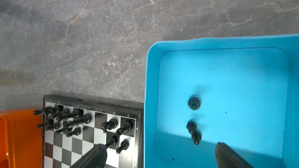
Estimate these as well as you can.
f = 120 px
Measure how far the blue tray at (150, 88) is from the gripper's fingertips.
The gap is 9.0 cm.
